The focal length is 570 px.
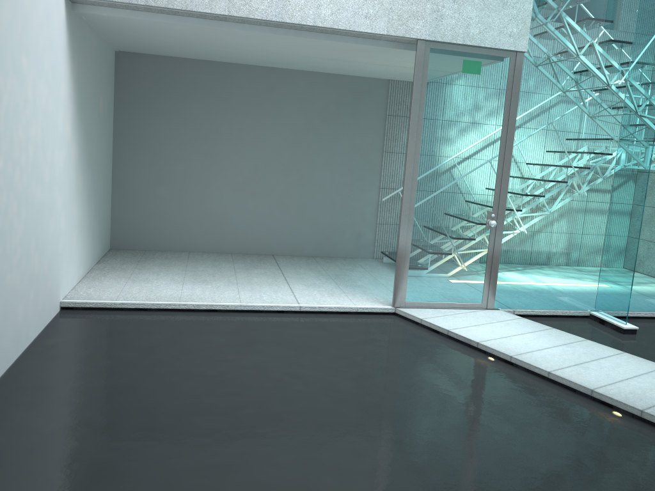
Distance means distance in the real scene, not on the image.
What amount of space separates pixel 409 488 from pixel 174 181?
4461 mm

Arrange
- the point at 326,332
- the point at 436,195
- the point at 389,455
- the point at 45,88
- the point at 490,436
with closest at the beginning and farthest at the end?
the point at 389,455 → the point at 490,436 → the point at 45,88 → the point at 326,332 → the point at 436,195

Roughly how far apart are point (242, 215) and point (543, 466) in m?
4.29

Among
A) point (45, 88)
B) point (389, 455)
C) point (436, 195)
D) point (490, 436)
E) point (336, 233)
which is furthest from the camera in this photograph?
point (336, 233)

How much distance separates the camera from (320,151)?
20.3ft

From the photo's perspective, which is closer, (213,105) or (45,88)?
(45,88)

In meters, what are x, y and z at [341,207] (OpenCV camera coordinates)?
(0.15, -0.20, 6.31)

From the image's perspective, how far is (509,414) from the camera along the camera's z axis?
9.35ft

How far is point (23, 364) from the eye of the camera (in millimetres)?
3006

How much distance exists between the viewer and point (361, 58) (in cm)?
497

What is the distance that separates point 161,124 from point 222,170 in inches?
30.2

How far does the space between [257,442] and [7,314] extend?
1.50m

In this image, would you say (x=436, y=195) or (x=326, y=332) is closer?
(x=326, y=332)

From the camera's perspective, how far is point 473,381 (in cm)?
324

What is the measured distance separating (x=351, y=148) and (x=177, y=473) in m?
4.55

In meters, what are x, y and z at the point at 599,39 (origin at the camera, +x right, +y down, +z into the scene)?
(2.15, -1.48, 4.48)

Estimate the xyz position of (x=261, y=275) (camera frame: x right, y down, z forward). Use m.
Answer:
(-0.60, 0.46, 5.20)

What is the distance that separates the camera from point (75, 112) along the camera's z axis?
4130 mm

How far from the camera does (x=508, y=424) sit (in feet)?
9.00

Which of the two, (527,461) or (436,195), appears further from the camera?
(436,195)

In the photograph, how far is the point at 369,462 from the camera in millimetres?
2309

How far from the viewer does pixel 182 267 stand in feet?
17.3

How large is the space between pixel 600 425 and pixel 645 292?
257cm
